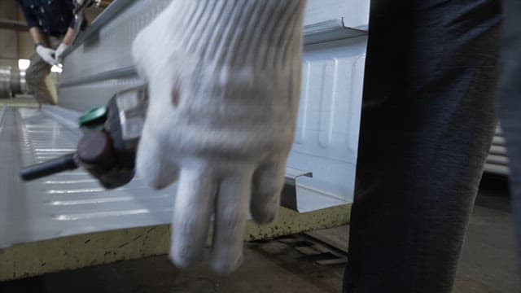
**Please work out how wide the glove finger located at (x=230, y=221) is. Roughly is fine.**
22 mm

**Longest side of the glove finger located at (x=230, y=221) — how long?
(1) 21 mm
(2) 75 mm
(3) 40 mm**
2

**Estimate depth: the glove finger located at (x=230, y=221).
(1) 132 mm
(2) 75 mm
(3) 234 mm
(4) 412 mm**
4

